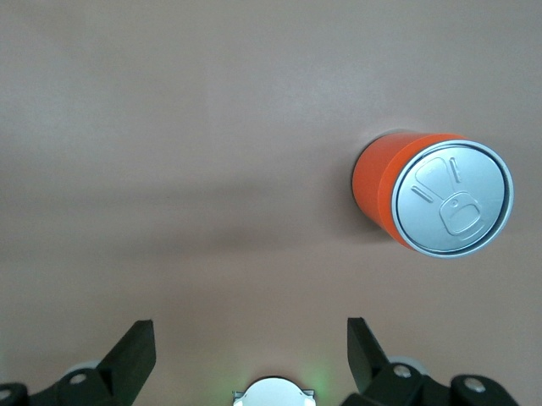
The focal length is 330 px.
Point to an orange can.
(433, 199)
